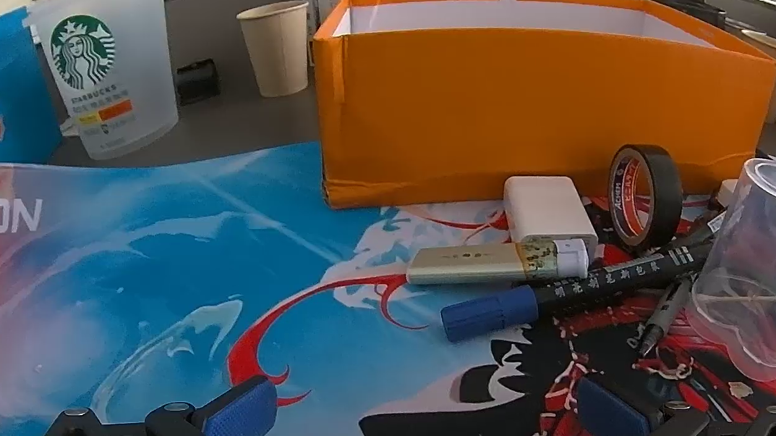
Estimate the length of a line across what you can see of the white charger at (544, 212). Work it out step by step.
Real span ≈ 4.3 cm
Edge pixels: (505, 210), (588, 216)
Apparent span = √((588 - 505)² + (216 - 210)²) = 83 px
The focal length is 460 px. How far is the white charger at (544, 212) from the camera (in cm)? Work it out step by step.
Depth = focal length × real span / apparent span = 460 × 4.3 / 83 = 23.8 cm
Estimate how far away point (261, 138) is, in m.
0.364
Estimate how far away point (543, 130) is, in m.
0.242
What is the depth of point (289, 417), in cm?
16.6
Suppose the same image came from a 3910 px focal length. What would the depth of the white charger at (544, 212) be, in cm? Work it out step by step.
Depth = focal length × real span / apparent span = 3910 × 4.3 / 83 = 202.6 cm
